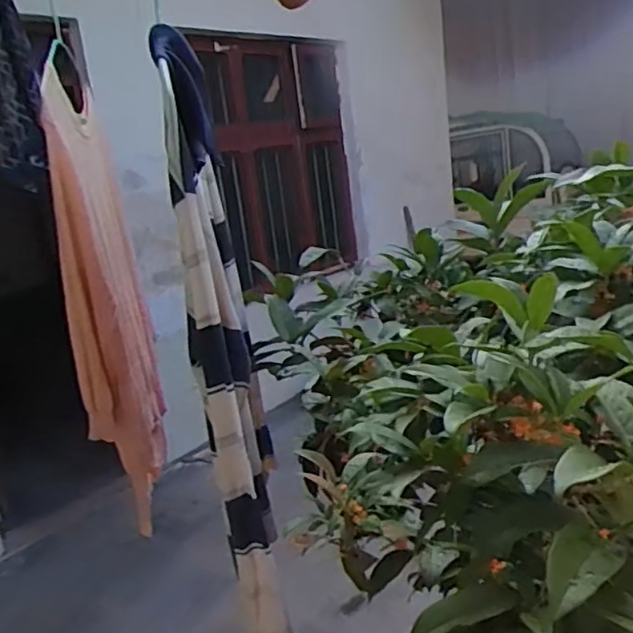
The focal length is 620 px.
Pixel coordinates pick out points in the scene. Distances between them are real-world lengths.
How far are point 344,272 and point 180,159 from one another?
0.553m

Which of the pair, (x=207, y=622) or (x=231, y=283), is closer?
(x=231, y=283)

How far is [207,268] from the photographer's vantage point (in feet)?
1.929

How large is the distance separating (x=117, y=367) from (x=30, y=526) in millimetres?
2005

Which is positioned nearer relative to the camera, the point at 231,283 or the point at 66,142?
the point at 66,142

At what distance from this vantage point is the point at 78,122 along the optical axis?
0.884 m

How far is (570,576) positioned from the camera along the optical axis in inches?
13.56

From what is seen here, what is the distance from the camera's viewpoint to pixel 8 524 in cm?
250.8

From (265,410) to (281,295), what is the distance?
20.1 cm

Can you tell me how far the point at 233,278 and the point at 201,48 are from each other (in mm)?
1992

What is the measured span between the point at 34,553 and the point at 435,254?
6.607 feet

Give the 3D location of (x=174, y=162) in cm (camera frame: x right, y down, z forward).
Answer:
(-13.2, -14.3, 57.7)

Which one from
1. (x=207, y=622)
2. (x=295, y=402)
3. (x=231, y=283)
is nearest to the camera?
(x=231, y=283)

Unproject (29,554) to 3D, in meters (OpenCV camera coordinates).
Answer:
(-1.054, 0.872, 2.282)

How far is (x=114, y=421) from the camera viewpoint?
2.896 feet

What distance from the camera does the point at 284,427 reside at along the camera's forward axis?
1.063 metres

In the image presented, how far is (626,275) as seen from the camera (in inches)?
27.35

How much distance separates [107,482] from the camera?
2590 millimetres

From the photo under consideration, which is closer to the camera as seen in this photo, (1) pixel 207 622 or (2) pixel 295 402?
(2) pixel 295 402

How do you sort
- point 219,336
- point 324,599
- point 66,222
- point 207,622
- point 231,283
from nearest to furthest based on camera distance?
point 219,336
point 66,222
point 231,283
point 207,622
point 324,599

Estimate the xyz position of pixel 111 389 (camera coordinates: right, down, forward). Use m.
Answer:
(-0.295, 0.106, 0.896)

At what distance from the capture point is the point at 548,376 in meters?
0.419

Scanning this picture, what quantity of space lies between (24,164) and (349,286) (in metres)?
0.554
